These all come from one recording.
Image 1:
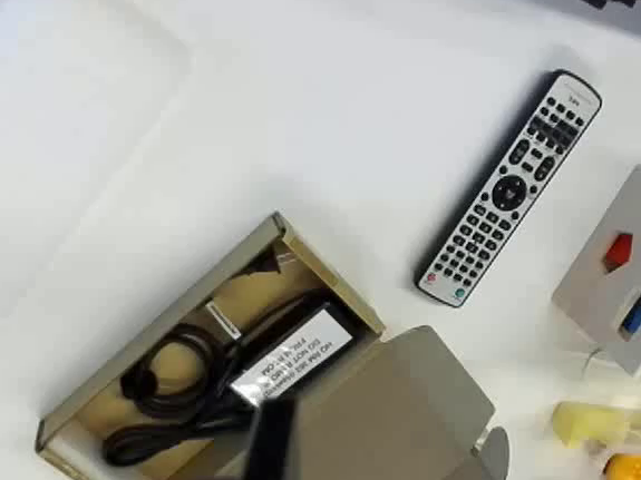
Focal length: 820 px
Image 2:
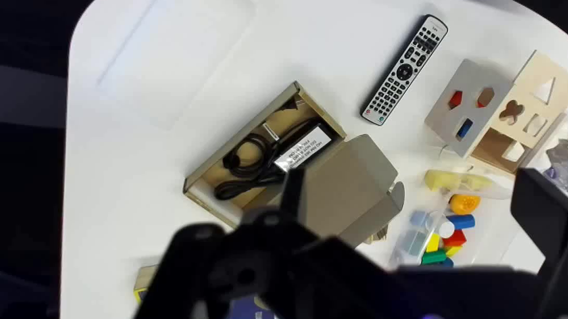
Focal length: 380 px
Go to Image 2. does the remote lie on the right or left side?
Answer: right
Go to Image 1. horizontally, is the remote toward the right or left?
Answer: right
